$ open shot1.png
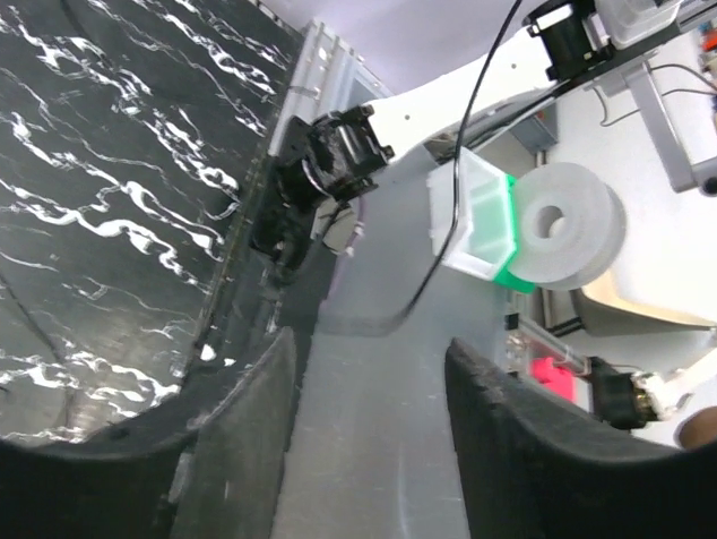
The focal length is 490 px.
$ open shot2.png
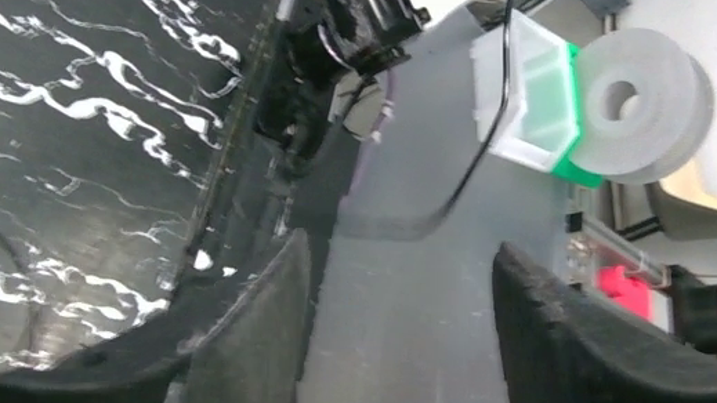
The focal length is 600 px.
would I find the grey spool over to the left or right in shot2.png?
Right.
